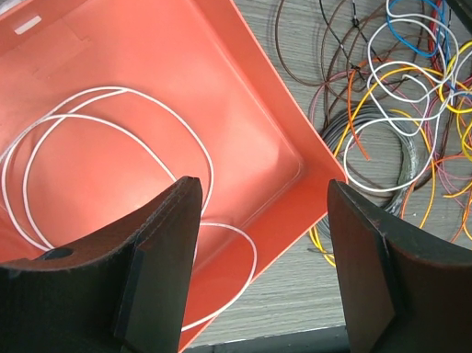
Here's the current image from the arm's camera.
**In this wrist-cam shot, is the orange tray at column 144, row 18 right of the fingers? (yes/no)**
No

**how far do the fingers have to go forward to get to the orange tray
Reply in plain English.**
I'd say 13.1 cm.

